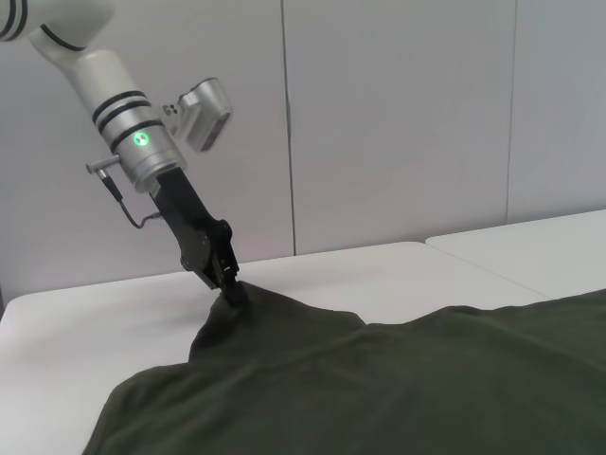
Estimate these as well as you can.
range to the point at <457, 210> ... 95 cm
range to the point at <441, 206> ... 94 cm
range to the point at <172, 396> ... 46 cm
